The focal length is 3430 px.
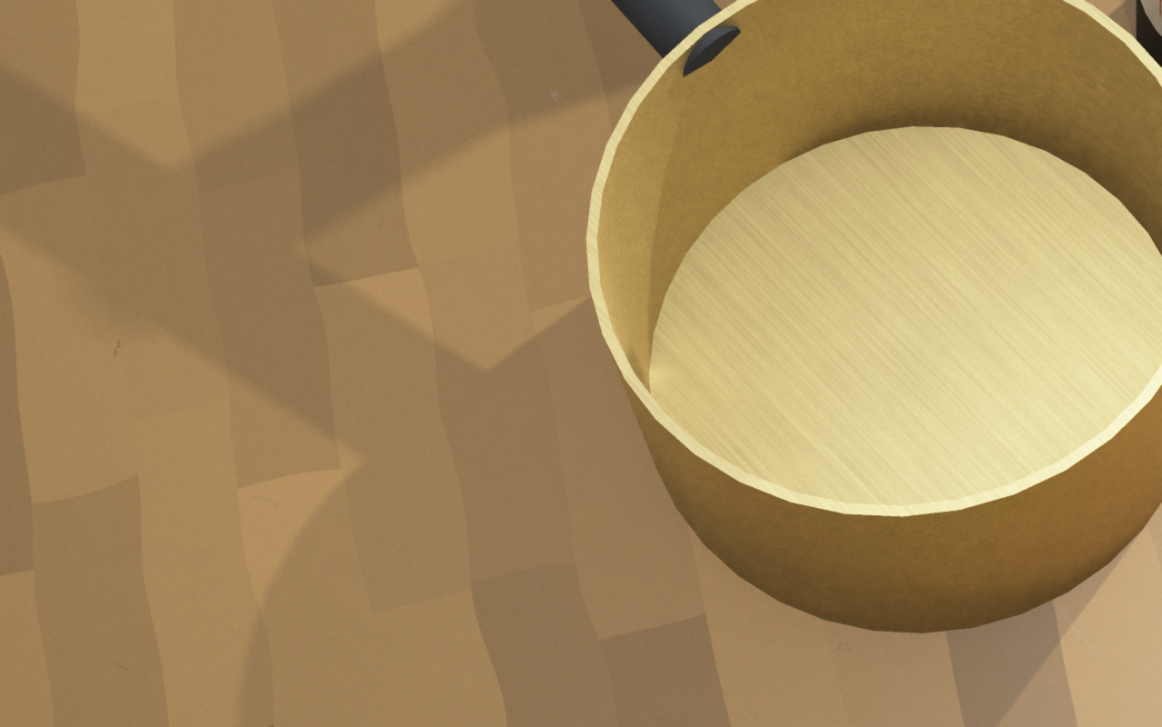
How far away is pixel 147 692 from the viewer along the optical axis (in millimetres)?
1006

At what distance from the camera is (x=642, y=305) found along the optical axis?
1.007 meters

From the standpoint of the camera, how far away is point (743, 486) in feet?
2.969

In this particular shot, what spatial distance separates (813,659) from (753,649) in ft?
0.058

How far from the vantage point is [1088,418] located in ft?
3.262

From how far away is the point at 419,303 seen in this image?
41.20 inches

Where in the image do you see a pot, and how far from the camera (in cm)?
(891, 295), 102.0 cm

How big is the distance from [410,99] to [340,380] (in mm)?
97

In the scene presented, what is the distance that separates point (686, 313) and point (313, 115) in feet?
0.466

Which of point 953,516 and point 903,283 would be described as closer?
point 953,516

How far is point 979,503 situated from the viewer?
890mm

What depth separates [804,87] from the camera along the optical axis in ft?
3.321

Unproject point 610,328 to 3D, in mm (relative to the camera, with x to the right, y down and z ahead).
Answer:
(8, -9, 927)

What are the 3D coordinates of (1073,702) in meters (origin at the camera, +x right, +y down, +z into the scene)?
(0.138, 0.095, 0.963)

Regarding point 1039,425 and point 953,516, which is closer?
point 953,516

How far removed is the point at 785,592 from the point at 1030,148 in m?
0.161

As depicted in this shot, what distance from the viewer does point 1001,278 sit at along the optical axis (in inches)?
40.03
